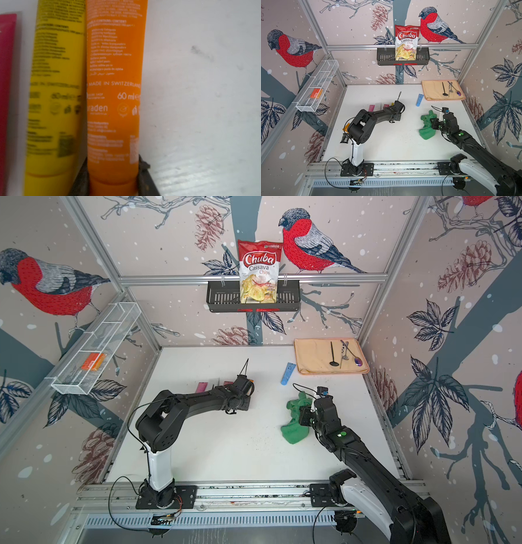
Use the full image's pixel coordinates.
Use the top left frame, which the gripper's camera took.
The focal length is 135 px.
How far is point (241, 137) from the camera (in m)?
0.09
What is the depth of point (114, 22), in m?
0.08
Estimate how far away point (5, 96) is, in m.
0.10
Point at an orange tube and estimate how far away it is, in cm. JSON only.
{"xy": [114, 70], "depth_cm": 7.9}
